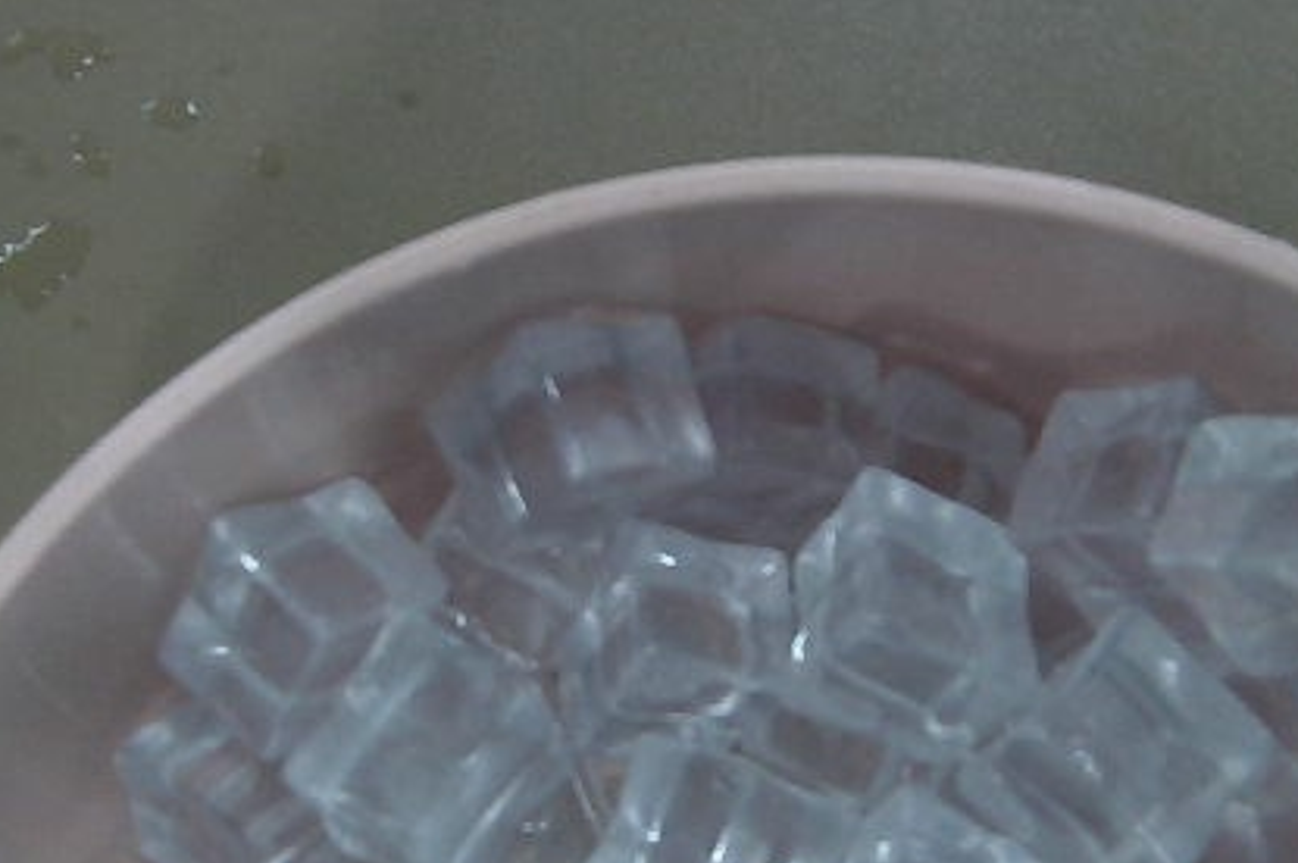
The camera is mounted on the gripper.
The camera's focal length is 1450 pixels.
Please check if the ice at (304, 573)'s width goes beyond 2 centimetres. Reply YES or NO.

YES

